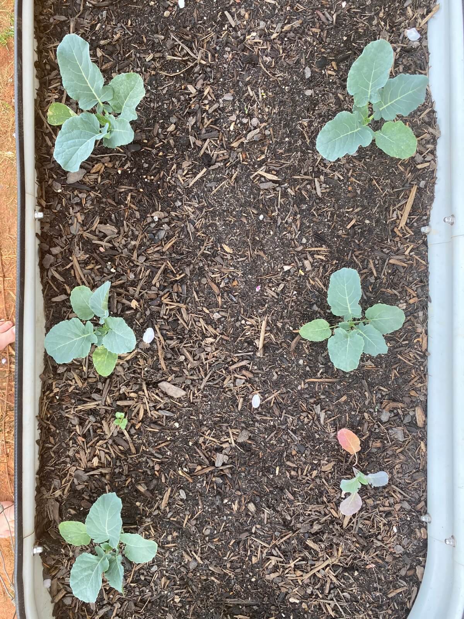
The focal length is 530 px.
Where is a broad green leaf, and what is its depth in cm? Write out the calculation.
Position in the image: (80, 72)
Edges: (66, 35), (92, 107)
Span in pixels = √((92 - 66)² + (107 - 35)²) = 77 px
Physical span ≈ 14.0 cm
Depth = focal length × physical span / span in pixels = 530 × 14.0 / 77 = 96.4 cm
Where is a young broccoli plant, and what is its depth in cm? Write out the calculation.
Position in the image: (88, 99)
Edges: (77, 171), (88, 43)
Span in pixels = √((88 - 77)² + (171 - 43)²) = 128 px
Physical span ≈ 23.8 cm
Depth = focal length × physical span / span in pixels = 530 × 23.8 / 128 = 98.5 cm
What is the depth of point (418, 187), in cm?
110.2
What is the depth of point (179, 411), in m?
1.084
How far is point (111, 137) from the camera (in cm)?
101.4
